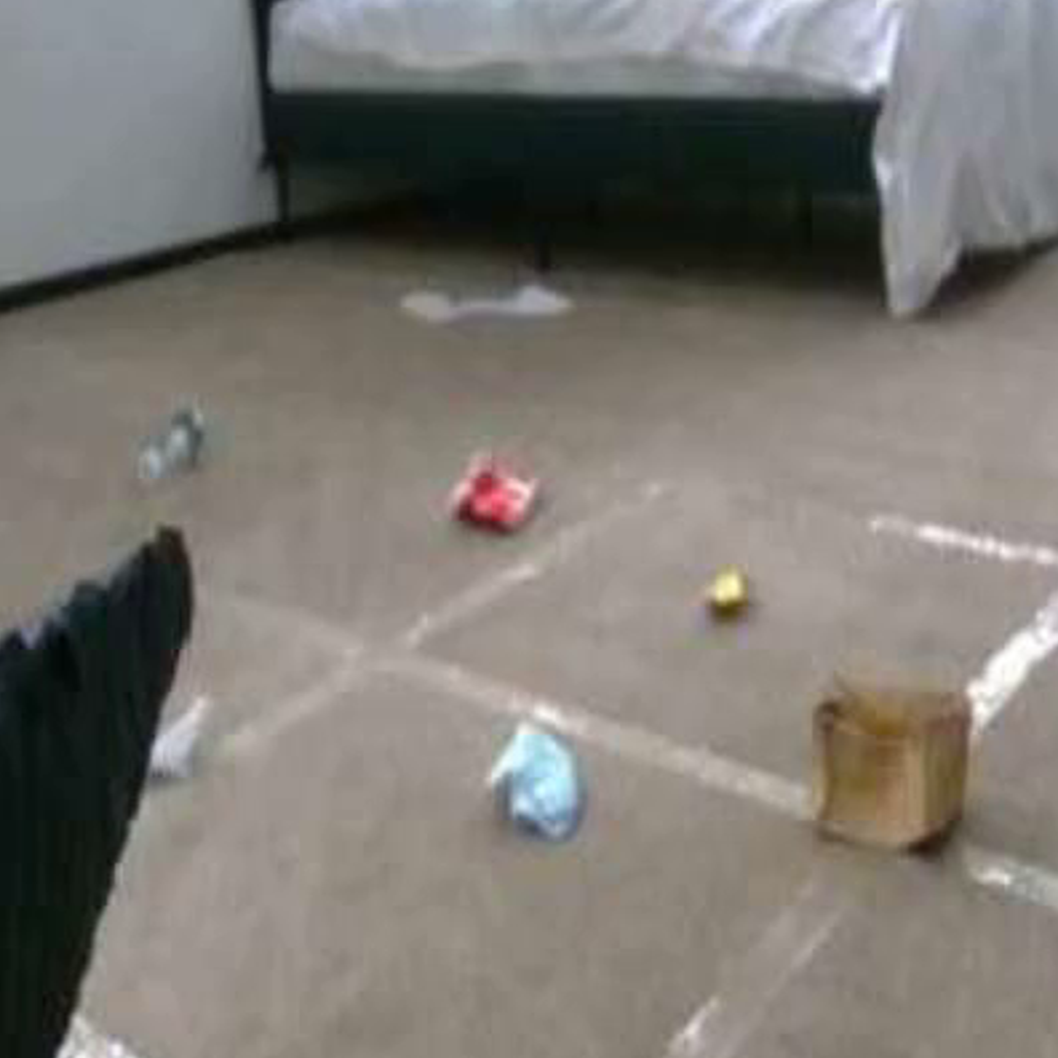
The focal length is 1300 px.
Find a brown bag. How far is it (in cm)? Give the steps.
Location: (891, 741)
Opposite edges: (817, 762), (966, 772)
Size in the image = √((966 - 817)² + (772 - 762)²) = 149 px
Physical size ≈ 12.7 cm
Depth = focal length × physical size / size in the image = 1300 × 12.7 / 149 = 110.8 cm
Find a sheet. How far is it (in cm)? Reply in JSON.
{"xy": [1016, 68], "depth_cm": 288.4}
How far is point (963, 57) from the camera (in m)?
2.670
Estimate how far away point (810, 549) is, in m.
1.683
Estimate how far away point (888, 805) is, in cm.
111.7
